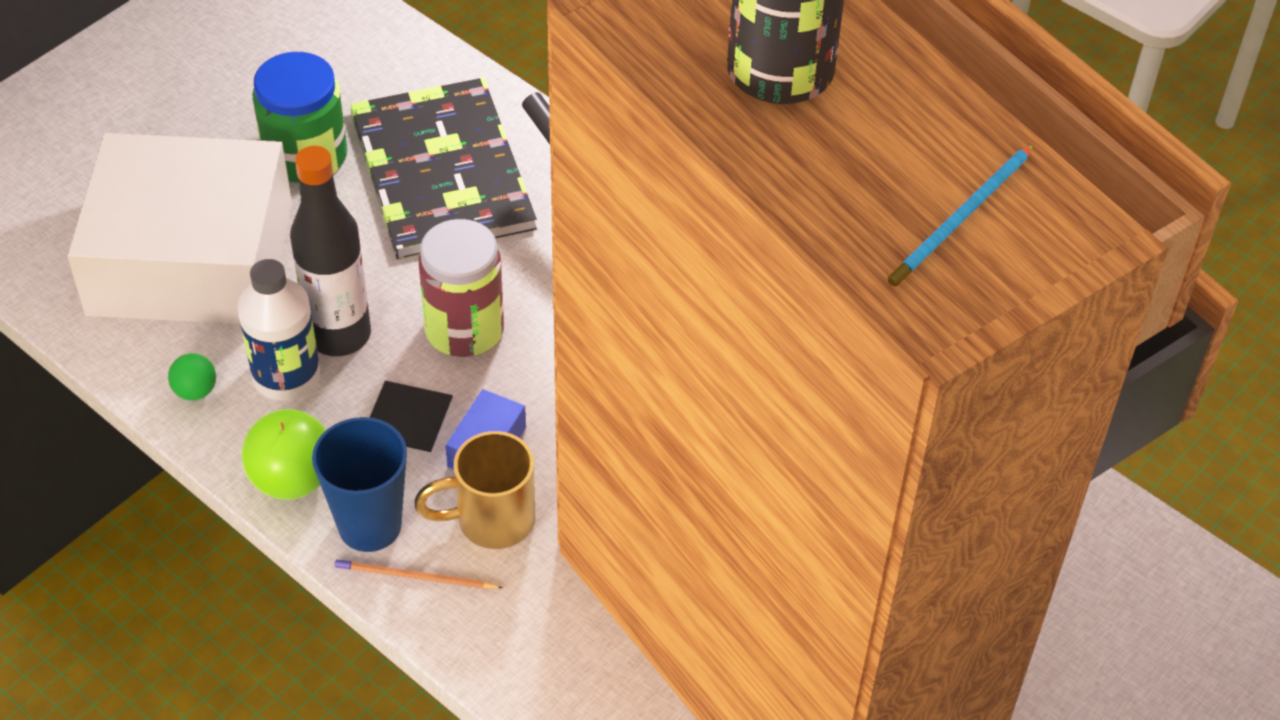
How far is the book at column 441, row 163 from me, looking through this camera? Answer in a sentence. I'd estimate 6.7 feet.
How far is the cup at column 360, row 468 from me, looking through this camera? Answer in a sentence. I'd estimate 5.8 feet.
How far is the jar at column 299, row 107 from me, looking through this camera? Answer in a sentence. I'd estimate 6.4 feet.
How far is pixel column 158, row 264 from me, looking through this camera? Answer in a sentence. I'd estimate 6.1 feet.
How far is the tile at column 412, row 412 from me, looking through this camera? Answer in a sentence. I'd estimate 6.1 feet.
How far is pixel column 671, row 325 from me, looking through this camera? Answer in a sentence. I'd estimate 4.4 feet.
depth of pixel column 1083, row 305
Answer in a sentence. It's roughly 3.8 feet from the lens.
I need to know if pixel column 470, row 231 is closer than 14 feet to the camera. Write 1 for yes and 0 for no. 1
